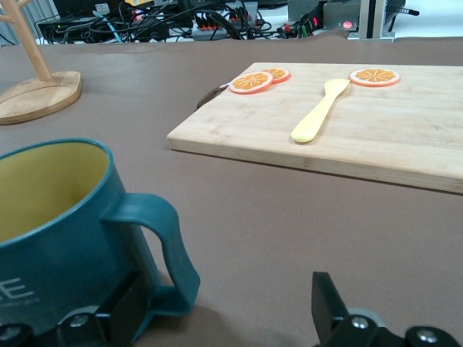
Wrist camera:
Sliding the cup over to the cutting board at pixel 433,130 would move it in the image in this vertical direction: up.
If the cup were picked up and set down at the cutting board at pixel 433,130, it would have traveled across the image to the right.
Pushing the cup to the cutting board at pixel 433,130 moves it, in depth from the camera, farther
